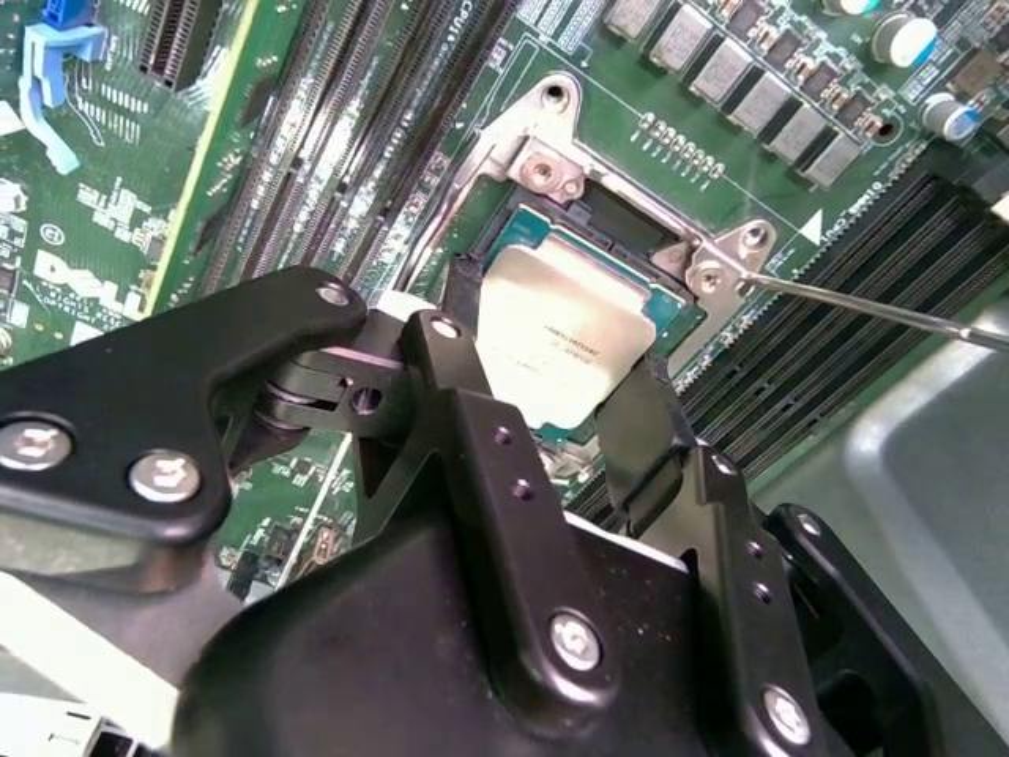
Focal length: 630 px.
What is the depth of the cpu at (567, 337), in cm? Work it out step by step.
Physical span: about 4.3 cm
Edge pixels: (481, 283), (627, 375)
Span in pixels = sqrt((627 - 481)^2 + (375 - 283)^2) = 173 px
Depth = focal length * physical span / span in pixels = 630 * 4.3 / 173 = 15.7 cm
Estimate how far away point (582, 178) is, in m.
0.13
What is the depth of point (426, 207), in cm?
13.8
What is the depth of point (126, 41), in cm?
12.1
